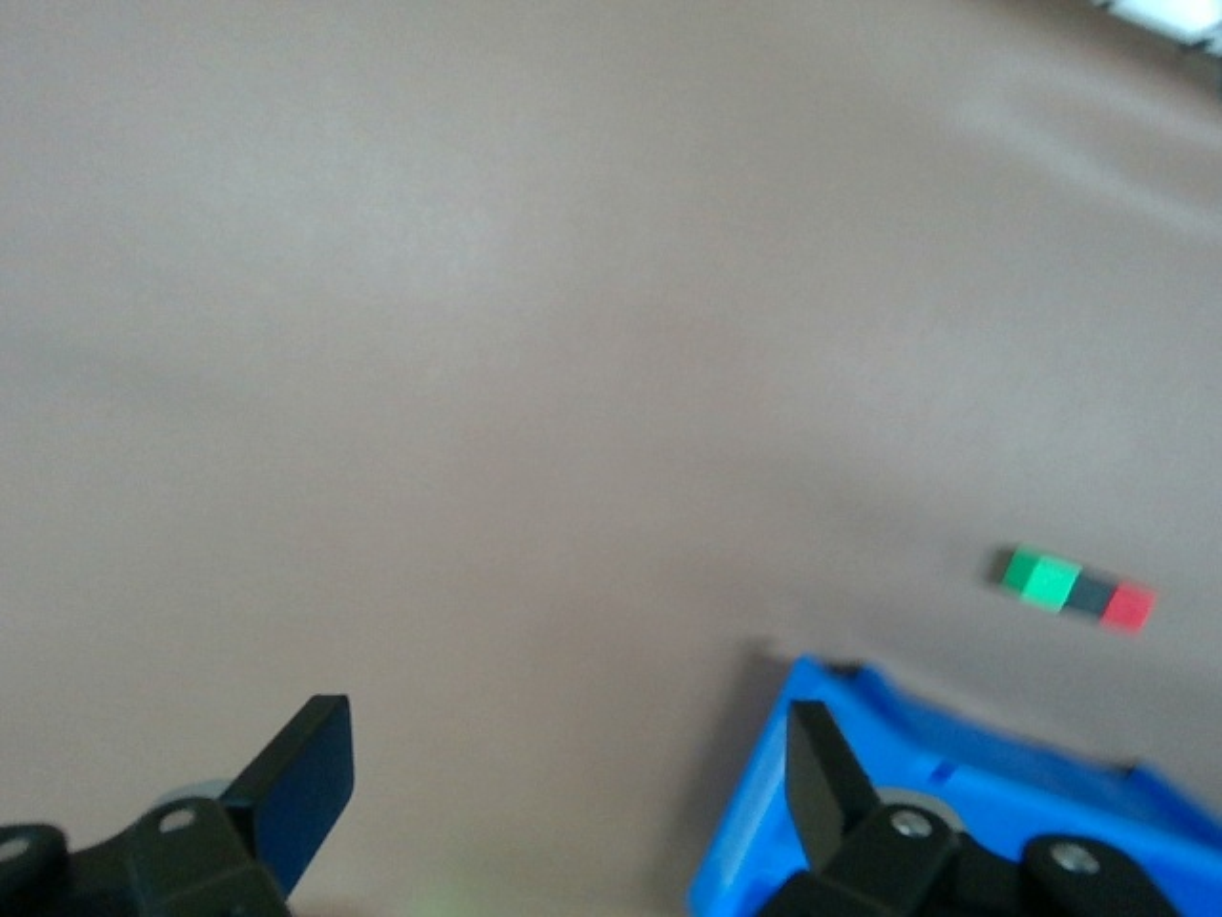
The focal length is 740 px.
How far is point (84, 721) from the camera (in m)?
0.643
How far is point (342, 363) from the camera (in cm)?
59.0
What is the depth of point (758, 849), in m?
0.592
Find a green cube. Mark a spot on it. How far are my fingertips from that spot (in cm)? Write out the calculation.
Where the fingertips would meet: pixel (570, 746), depth ≈ 16.4 cm
Green cube: pixel (1041, 577), depth ≈ 58.3 cm
Ahead = object depth - fingertip depth = 58.3 - 16.4 = 41.9 cm
Right of the fingertips ≈ 34.7 cm
Down from the fingertips ≈ 2.6 cm
Total distance = √(ahead² + right² + down²) = √(41.9² + 34.7² + 2.6²) = 54.5 cm
